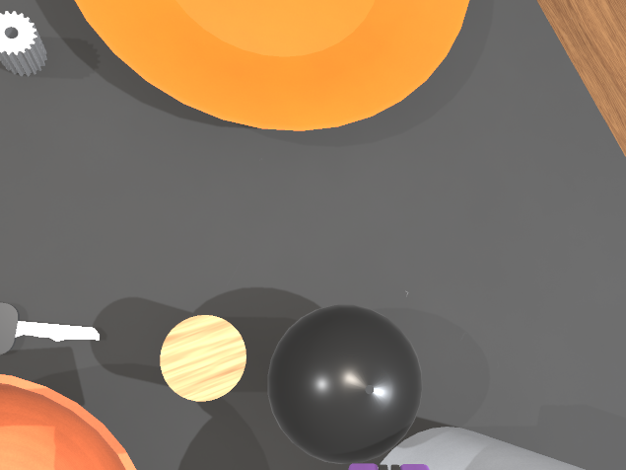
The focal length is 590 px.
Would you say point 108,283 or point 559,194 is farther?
point 559,194

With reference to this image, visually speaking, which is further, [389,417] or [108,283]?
[108,283]

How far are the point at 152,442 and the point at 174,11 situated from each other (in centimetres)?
20.4

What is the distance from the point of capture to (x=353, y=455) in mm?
233

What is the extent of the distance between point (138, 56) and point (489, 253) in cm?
20.3

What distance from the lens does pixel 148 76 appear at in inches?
10.53

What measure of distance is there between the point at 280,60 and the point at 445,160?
10.3 centimetres

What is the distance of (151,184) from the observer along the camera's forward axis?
0.283 m

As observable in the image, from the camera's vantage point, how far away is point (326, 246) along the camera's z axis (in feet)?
0.980

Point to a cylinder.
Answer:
(203, 357)

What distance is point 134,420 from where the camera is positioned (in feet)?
0.873

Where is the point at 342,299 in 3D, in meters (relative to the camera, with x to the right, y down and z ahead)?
(0.015, 0.032, 0.297)

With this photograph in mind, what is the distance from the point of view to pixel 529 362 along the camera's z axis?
1.035 ft

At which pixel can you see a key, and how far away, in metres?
[6, 329], 0.257 metres

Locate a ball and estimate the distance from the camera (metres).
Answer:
(344, 384), 0.224 metres

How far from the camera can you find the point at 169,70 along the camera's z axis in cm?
27.4

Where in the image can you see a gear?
[17,42]

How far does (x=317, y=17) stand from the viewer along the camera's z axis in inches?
12.29

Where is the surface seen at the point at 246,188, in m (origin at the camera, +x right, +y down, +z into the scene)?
(-0.033, -0.023, 0.294)

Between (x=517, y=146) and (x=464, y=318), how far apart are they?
10.3 centimetres
